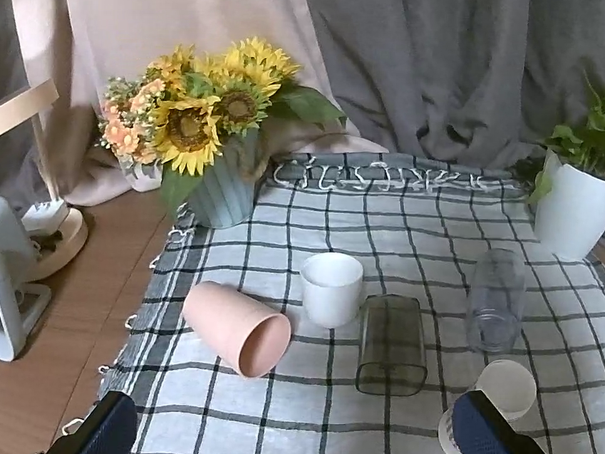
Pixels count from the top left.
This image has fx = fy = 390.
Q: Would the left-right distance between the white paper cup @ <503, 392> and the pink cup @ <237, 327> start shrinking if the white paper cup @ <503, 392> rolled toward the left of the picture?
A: yes
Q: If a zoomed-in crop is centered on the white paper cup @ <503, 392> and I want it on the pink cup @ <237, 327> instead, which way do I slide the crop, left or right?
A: left
